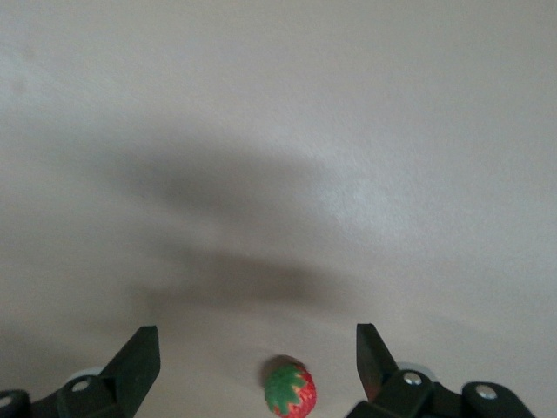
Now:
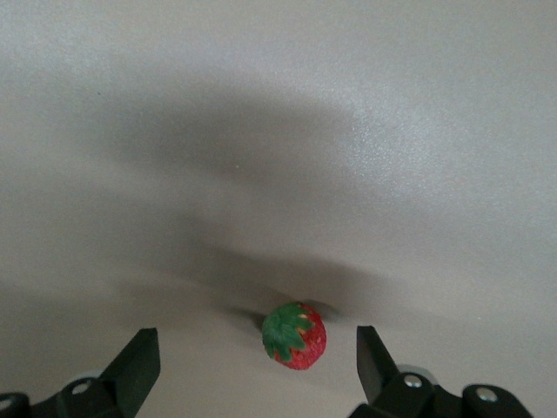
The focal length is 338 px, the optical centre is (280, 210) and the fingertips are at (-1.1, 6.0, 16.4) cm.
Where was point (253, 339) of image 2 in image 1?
[255, 394]
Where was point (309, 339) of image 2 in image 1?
[302, 395]
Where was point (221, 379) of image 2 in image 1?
out of view
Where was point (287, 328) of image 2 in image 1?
[285, 386]
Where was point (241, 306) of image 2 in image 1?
[243, 355]
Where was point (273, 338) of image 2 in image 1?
[274, 394]
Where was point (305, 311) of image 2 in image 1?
[299, 371]
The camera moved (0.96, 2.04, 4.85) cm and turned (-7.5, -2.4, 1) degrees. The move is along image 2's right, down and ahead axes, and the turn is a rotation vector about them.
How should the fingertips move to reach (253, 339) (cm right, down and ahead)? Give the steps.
Same point in image 1: (255, 394)
Lens distortion: small
Corrected for the turn = (255, 394) rotated by (7.5, 2.4, -1) degrees = (273, 340)
Shift in x = 273 - 253 = 20 px
Pixels from centre = 273 - 280 = -7 px
Depth = (focal length * move right - pixels from centre * move ahead) / shift = (338 * 0.96 - (-7) * 4.85) / 20 = (324.48 - (-33.95)) / 20 = 358.43 / 20 = 17.9 cm
Right of the camera = (x - centre x) * depth / focal length = (253 - 280) * 17.9 / 338 = -1.4 cm
Down from the camera = (y - centre y) * depth / focal length = (339 - 210) * 17.9 / 338 = 6.8 cm
Offset = (right, down, depth) - fingertips = (-1.4, 6.8, 17.9) - (-1.1, 6.0, 16.4) = (-0.3, 0.8, 1.5) cm
Between the fingers? maybe
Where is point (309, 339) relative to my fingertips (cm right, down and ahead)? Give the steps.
Same point in image 1: (302, 395)
Lens distortion: small
Corrected for the turn = (302, 395) rotated by (7.5, 2.4, -1) degrees = (317, 341)
Shift in x = 317 - 309 = 8 px, too small to triangulate
Depth by eye: about 15.4 cm
Right of the camera = (x - centre x) * depth / focal length = (309 - 280) * 15.4 / 338 = 1.3 cm
Down from the camera = (y - centre y) * depth / focal length = (339 - 210) * 15.4 / 338 = 5.9 cm
Offset = (right, down, depth) - fingertips = (1.3, 5.9, 15.4) - (-1.1, 6.0, 16.4) = (2.4, -0.1, -1.0) cm
Between the fingers? maybe
